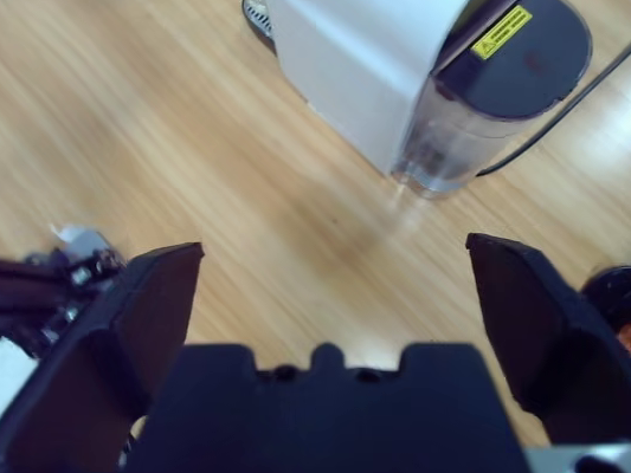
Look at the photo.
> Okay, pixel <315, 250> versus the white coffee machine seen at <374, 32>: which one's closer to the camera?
the white coffee machine seen at <374, 32>
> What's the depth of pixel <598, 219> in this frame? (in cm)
36.5 cm
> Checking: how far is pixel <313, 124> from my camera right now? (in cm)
41.0 cm
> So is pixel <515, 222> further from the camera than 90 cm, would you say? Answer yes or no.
no
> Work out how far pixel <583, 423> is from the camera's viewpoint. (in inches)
2.6 in
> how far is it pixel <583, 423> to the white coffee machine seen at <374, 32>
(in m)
0.245 m
